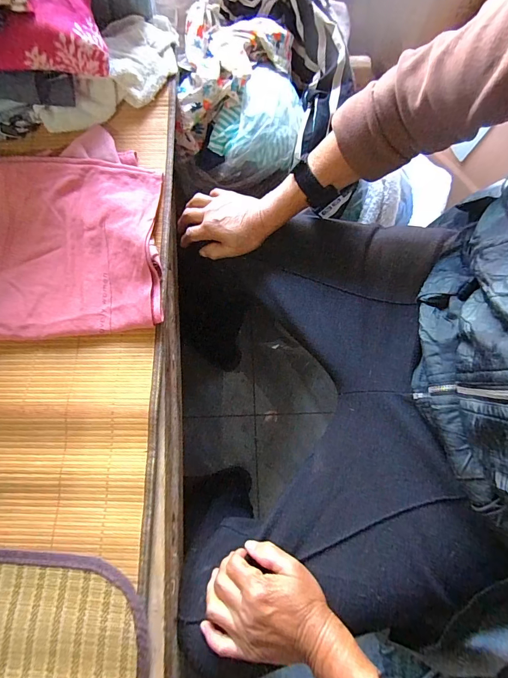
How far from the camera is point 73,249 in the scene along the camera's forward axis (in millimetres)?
428

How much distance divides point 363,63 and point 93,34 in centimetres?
54.9

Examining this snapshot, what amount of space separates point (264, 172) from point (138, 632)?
609 millimetres

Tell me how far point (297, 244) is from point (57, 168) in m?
0.326

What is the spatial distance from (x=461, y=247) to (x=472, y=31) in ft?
0.561

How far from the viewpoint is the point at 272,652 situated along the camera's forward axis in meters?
0.355

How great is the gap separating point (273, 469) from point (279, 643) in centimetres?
51.1

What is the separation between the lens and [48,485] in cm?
38.8

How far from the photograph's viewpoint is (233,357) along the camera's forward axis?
934mm

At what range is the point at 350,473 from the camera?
16.39 inches

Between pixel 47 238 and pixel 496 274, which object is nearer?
pixel 496 274

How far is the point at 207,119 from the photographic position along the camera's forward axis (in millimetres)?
560

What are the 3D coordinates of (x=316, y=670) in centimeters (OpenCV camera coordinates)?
(5.6, 29.5, 34.5)

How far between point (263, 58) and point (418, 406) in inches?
23.29

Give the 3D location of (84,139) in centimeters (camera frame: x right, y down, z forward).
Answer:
(-22.7, -26.9, 45.5)

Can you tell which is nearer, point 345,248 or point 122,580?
point 122,580

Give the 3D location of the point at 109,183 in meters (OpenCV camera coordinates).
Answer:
(-0.186, -0.201, 0.442)

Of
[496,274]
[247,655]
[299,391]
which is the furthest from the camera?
[299,391]

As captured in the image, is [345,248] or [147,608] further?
[345,248]

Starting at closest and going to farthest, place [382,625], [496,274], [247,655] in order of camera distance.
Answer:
1. [496,274]
2. [247,655]
3. [382,625]

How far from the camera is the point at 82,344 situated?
0.419 m

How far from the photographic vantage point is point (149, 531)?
377 mm

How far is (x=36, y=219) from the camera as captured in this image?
435mm
